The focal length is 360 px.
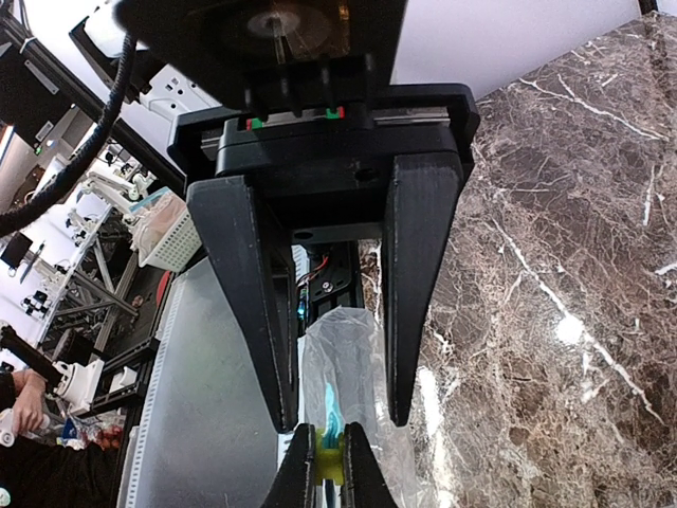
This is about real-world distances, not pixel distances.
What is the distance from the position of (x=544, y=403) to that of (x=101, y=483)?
90.6 cm

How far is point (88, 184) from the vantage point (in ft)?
3.51

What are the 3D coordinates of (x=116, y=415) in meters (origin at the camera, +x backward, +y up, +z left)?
(-0.974, -0.527, 0.697)

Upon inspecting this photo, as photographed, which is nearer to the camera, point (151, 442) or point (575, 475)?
point (575, 475)

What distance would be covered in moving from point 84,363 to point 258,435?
278.5 cm

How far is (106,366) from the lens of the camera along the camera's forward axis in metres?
0.79

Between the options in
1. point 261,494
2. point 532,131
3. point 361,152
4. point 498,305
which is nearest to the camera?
point 361,152

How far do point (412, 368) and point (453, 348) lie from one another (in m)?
0.25

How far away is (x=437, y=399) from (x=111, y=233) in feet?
13.34

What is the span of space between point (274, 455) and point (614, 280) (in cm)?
39.5

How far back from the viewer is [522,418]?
0.805 feet

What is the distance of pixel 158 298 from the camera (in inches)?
116.57

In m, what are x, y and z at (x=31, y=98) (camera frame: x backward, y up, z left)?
(-0.574, 0.352, 0.673)

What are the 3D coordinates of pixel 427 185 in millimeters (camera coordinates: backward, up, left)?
(-94, 19, -27)

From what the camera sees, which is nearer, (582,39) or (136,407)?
(582,39)

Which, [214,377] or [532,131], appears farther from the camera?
[214,377]

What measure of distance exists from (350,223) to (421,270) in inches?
1.99

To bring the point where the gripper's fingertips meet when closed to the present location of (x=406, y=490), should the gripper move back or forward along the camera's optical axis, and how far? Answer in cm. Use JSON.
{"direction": "forward", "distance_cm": 17.0}

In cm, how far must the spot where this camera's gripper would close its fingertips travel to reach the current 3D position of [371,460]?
2.4

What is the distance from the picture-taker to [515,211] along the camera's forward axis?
0.37m

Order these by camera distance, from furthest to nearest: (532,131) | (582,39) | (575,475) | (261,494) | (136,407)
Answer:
(136,407), (582,39), (532,131), (261,494), (575,475)

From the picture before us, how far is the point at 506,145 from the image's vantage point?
1.434ft

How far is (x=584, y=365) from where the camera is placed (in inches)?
9.27

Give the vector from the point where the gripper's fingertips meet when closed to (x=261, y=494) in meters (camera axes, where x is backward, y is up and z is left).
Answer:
(-0.249, -0.218, 0.076)

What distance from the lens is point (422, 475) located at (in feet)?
0.87

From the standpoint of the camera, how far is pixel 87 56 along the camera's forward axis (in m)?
0.29

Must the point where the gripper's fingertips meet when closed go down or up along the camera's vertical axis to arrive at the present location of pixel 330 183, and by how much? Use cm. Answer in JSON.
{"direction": "up", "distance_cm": 7.4}
